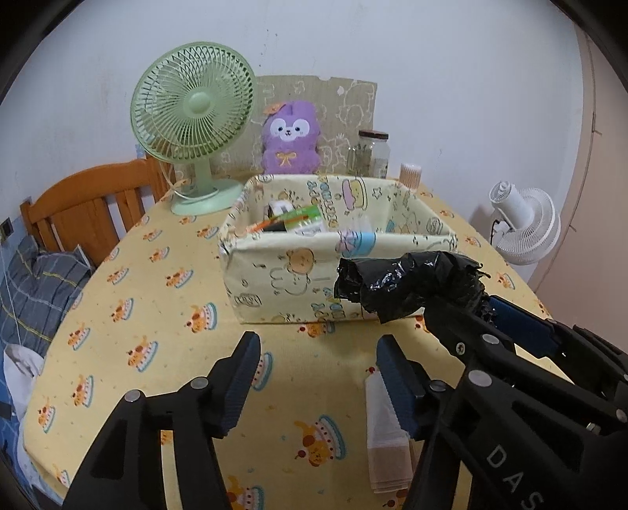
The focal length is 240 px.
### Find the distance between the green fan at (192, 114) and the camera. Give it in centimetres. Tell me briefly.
Looking through the camera, the green fan at (192, 114) is about 26.9 centimetres away.

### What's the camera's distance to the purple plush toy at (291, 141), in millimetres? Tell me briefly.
Looking through the camera, the purple plush toy at (291, 141) is about 483 millimetres away.

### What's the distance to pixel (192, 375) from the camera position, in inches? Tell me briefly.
In this image, the depth of pixel (192, 375) is roughly 6.9 inches.

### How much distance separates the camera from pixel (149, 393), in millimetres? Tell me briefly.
Pixel (149, 393) appears at a camera distance of 154 millimetres.

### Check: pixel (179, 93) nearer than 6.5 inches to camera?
no

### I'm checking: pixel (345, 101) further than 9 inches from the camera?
yes

